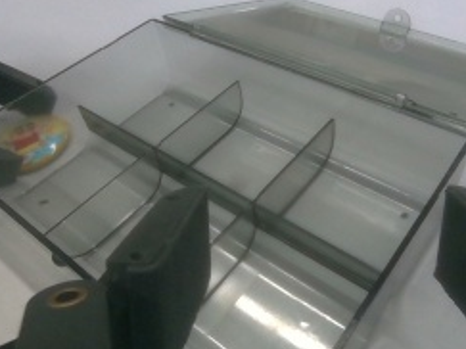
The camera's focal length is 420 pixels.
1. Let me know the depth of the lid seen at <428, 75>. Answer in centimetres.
Approximately 25.3 cm.
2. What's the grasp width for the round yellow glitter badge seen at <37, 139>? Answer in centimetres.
Approximately 2.7 cm.
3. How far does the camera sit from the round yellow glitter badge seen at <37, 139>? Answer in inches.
Approximately 8.1 in.
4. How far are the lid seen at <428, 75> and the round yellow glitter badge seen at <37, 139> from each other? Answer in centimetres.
Approximately 21.9 cm.
